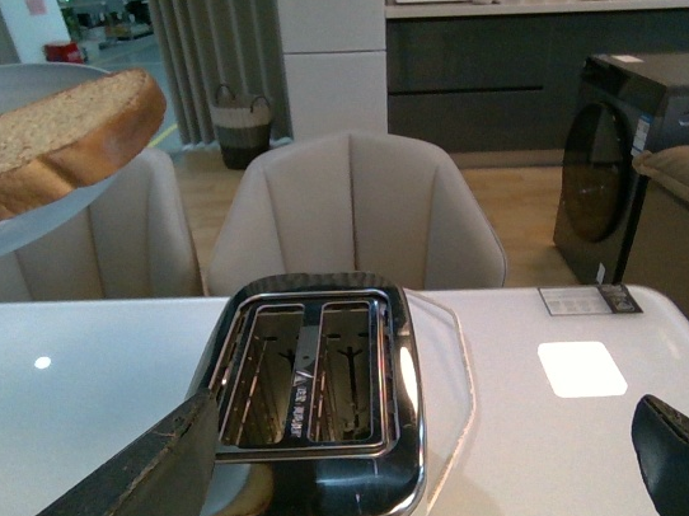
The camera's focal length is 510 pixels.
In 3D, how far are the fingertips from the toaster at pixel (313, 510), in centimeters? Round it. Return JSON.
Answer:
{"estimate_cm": 18}
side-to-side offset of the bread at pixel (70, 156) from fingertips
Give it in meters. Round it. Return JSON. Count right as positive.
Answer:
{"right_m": -0.13}
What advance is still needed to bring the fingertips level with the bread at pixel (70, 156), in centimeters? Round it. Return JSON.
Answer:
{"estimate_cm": 12}
